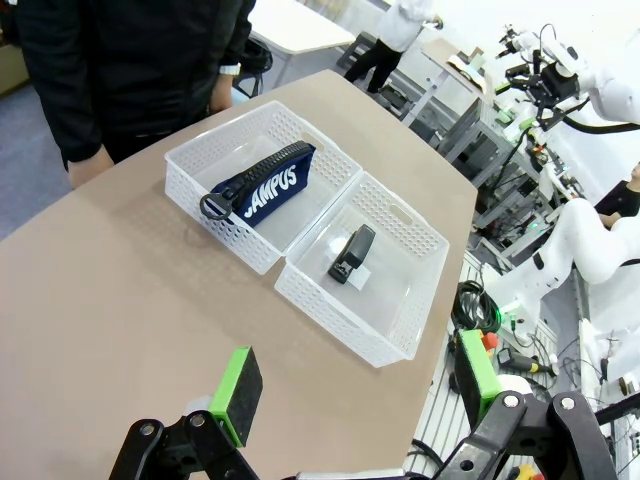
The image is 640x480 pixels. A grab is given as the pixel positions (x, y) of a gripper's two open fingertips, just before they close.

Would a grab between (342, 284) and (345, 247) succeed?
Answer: No

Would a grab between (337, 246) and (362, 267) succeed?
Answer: Yes

